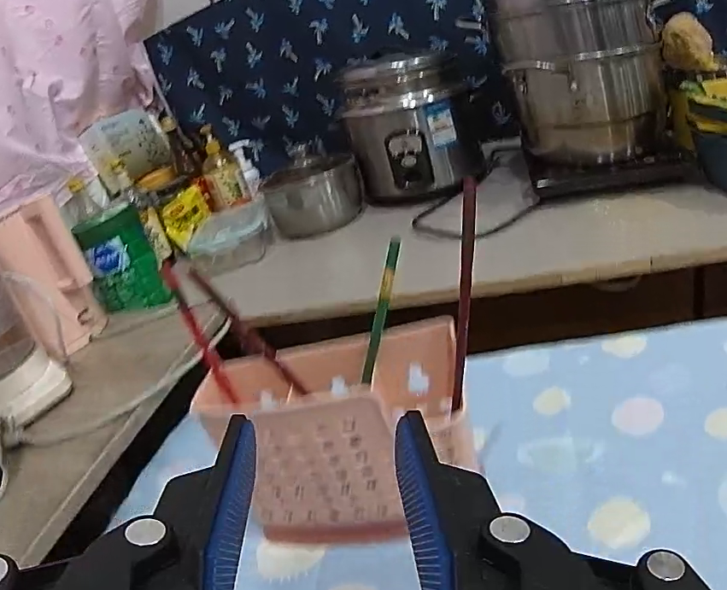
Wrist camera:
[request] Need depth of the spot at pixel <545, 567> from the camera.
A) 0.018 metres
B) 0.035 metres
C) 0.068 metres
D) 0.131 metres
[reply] C
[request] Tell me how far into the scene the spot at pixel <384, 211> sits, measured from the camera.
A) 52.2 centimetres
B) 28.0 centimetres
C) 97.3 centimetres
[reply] C
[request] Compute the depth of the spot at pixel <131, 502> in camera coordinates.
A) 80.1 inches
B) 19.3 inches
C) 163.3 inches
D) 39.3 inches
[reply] B
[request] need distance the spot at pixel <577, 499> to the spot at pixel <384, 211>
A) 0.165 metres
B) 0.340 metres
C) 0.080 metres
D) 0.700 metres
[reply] D
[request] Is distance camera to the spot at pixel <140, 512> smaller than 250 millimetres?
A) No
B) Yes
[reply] A
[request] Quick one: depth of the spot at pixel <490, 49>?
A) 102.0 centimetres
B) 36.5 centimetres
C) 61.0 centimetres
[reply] A
